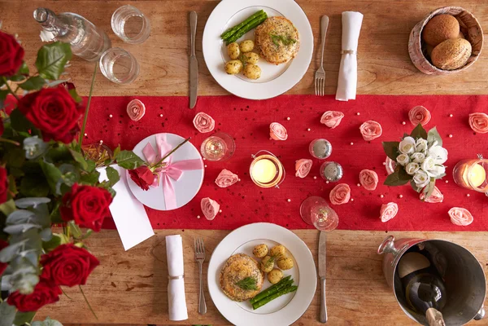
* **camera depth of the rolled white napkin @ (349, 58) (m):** 1.25
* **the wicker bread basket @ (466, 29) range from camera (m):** 1.21
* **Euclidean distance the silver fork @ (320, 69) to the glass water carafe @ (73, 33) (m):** 0.59
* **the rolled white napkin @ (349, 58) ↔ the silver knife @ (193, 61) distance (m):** 0.38
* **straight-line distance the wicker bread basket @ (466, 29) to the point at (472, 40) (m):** 0.03
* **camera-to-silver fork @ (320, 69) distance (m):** 1.27
